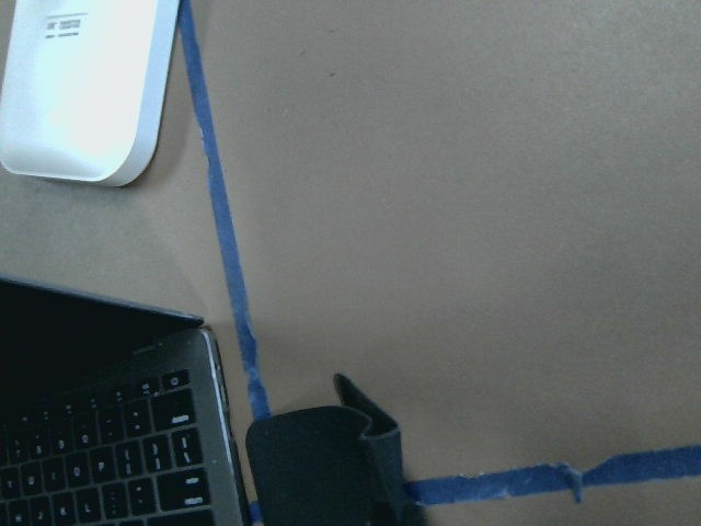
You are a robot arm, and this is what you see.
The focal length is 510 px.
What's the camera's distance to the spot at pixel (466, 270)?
20.1 cm
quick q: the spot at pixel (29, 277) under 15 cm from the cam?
No
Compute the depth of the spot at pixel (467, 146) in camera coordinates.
20.5 cm
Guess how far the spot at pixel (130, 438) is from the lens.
25.3 cm
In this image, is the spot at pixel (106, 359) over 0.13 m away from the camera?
Yes
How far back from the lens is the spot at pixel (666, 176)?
17.6 cm
